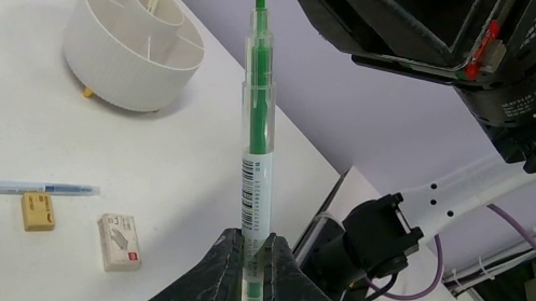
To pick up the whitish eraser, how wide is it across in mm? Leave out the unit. 33
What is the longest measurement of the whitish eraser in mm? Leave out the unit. 57
